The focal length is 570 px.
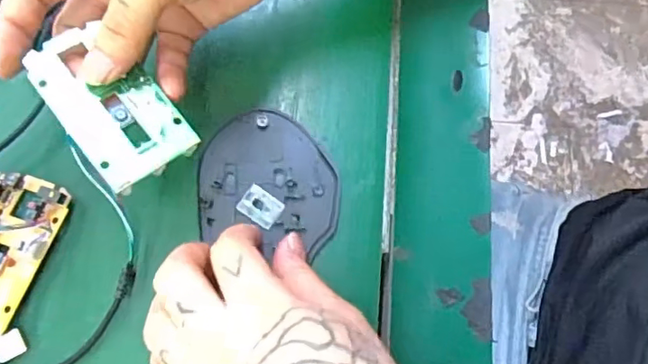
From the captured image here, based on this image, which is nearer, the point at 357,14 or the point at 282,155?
the point at 282,155

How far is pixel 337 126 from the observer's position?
1.044ft

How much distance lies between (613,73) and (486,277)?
1.06 m

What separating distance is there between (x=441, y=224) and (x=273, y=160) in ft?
0.31

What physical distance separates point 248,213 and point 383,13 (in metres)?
0.15

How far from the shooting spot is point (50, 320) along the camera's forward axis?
0.932 feet

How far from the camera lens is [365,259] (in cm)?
29.8

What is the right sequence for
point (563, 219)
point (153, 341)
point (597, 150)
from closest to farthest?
point (153, 341), point (563, 219), point (597, 150)

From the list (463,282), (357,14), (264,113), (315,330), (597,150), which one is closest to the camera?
(315,330)

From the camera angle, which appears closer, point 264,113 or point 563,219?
point 264,113

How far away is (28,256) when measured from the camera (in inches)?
11.17

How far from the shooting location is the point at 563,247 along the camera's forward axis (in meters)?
0.41

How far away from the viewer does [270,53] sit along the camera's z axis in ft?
1.11

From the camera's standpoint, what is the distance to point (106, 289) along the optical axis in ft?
0.95

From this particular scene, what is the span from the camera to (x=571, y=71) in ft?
3.86

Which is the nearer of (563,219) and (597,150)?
(563,219)

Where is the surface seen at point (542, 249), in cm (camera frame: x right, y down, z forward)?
(16.2, 5.0, 42.3)

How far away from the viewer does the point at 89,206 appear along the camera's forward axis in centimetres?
30.2

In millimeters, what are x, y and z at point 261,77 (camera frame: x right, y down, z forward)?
(-36, -61, 332)

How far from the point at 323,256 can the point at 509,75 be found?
0.98m

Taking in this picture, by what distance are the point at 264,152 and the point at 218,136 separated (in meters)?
0.03

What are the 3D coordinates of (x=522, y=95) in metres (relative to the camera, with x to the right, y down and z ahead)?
(0.401, -0.174, 1.157)

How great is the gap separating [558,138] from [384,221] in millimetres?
942
